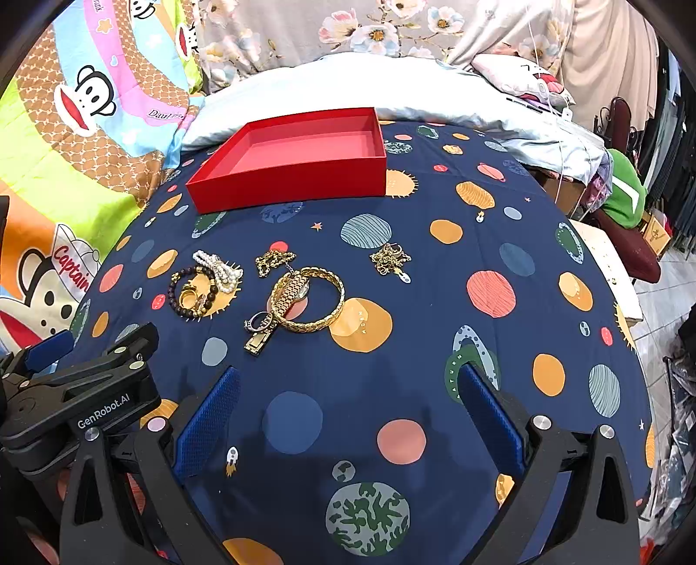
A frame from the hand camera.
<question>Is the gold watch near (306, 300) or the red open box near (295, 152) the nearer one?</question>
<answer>the gold watch</answer>
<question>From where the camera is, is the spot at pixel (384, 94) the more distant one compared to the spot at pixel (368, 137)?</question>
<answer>yes</answer>
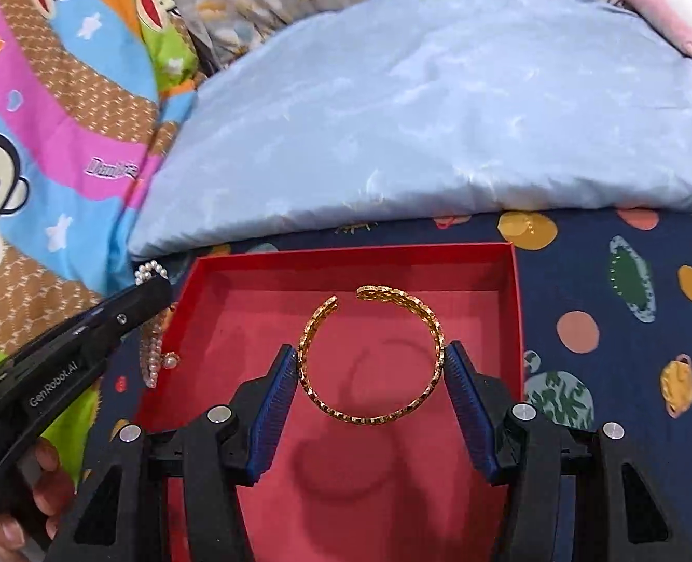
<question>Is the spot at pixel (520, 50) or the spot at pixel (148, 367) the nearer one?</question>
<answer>the spot at pixel (148, 367)</answer>
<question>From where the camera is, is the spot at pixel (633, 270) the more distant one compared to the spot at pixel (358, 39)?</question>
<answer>no</answer>
